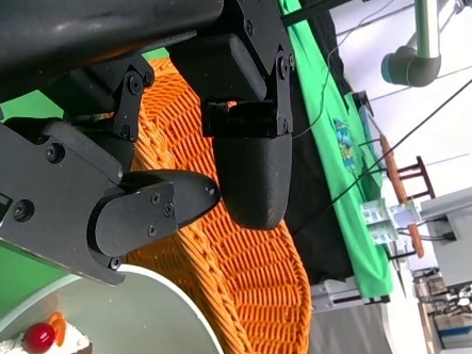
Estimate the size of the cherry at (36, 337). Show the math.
Physical span ≈ 1.6 cm
Endpoints: (26, 332), (51, 345)
Span in the image = √((51 - 26)² + (345 - 332)²) = 28 px
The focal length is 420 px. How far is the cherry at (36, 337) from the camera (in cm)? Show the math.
Distance = focal length × physical span / span in the image = 420 × 1.6 / 28 = 24.0 cm
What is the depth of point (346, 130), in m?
1.077
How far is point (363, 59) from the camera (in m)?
1.898
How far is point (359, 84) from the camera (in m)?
1.944
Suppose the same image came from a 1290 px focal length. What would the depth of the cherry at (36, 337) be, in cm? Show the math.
Distance = focal length × physical span / span in the image = 1290 × 1.6 / 28 = 73.7 cm
